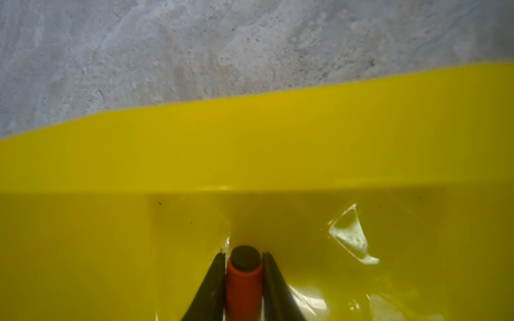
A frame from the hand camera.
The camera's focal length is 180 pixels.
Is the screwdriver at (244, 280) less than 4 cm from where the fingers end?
yes

